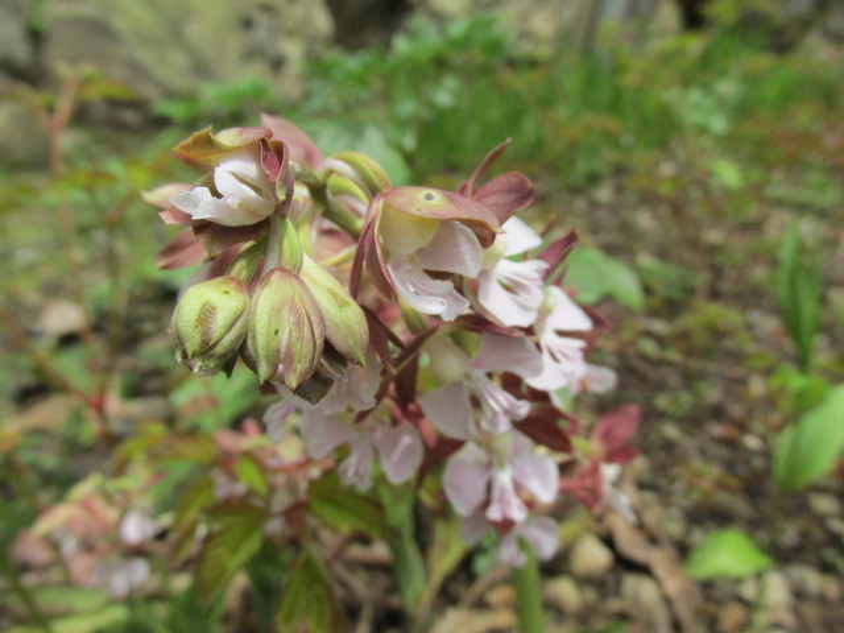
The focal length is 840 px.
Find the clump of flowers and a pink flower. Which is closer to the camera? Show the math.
Clump of flowers: at (392, 334), depth ≈ 12.8 cm
Pink flower: at (363, 447), depth ≈ 14.9 cm
Comparison: 12.8 < 14.9
Closer: clump of flowers
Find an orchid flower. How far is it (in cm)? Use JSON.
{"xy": [478, 385], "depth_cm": 13.9}
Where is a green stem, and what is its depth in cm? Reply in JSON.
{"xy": [405, 551], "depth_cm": 20.8}
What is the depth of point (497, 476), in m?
0.155
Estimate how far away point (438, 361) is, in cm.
14.0
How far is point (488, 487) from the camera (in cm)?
16.0
